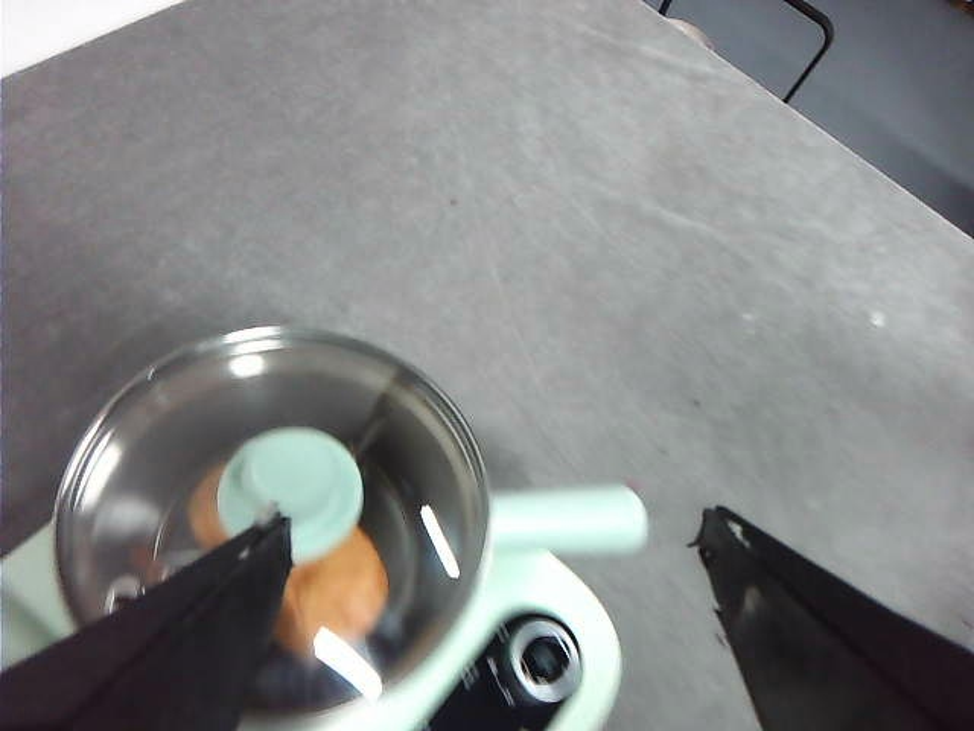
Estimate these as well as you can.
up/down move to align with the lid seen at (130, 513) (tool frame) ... 7.1 centimeters down
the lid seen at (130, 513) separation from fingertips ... 19.5 centimeters
